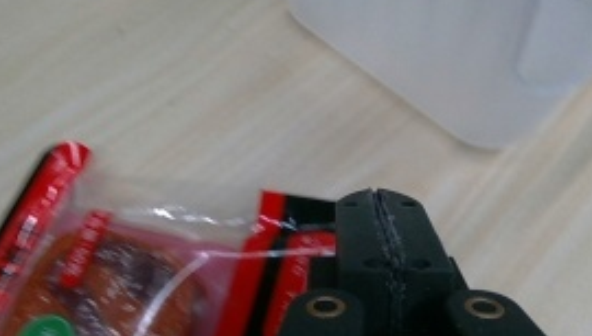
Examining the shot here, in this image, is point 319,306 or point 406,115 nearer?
point 319,306

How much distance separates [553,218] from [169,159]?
0.156m

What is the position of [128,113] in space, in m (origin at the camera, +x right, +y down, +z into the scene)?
(-0.072, -0.023, 0.215)

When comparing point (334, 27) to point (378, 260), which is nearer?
point (378, 260)

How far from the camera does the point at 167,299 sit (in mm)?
161

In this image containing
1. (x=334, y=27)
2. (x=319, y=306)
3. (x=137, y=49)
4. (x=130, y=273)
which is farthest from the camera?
(x=137, y=49)

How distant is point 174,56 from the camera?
229mm

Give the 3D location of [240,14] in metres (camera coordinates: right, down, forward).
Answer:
(-0.027, -0.074, 0.240)

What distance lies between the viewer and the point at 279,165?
19.7cm

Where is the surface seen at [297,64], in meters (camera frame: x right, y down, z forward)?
(0.001, -0.047, 0.222)

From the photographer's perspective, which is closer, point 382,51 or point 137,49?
point 382,51

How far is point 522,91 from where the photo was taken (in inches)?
6.15

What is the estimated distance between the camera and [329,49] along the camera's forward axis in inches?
8.89

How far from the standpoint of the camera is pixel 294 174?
0.638 feet

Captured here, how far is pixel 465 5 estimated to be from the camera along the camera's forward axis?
143 millimetres

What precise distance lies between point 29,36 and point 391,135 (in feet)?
0.584

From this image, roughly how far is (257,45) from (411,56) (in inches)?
3.16

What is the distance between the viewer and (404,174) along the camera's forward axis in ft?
0.628

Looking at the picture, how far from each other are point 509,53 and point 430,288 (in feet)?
0.315

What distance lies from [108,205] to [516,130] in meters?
0.163

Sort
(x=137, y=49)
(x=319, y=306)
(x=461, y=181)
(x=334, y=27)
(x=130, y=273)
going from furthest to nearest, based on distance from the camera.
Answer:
(x=137, y=49), (x=334, y=27), (x=461, y=181), (x=130, y=273), (x=319, y=306)

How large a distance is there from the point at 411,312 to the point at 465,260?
0.107 meters

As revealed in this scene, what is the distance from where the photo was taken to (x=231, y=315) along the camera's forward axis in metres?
0.159
